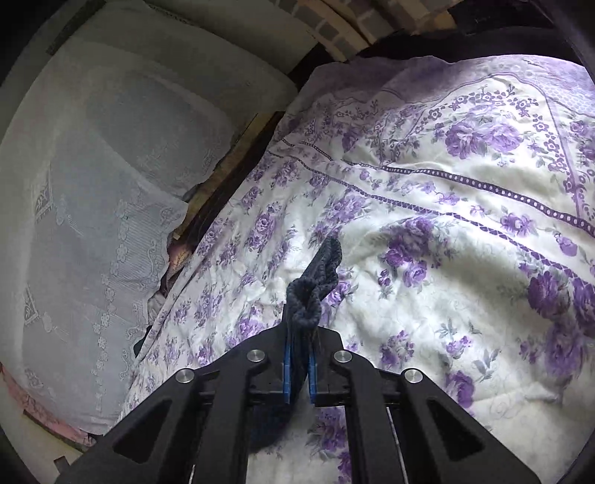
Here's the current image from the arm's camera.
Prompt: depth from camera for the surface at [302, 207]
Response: Roughly 27.5 centimeters

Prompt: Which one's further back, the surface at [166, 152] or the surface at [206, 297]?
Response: The surface at [166, 152]

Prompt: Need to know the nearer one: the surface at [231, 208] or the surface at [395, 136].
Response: The surface at [395, 136]

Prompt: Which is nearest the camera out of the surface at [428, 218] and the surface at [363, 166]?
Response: The surface at [428, 218]

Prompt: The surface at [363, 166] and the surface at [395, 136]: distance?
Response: Roughly 4.8 centimeters

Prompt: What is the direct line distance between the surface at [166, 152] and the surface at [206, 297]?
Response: Roughly 37.7 centimeters

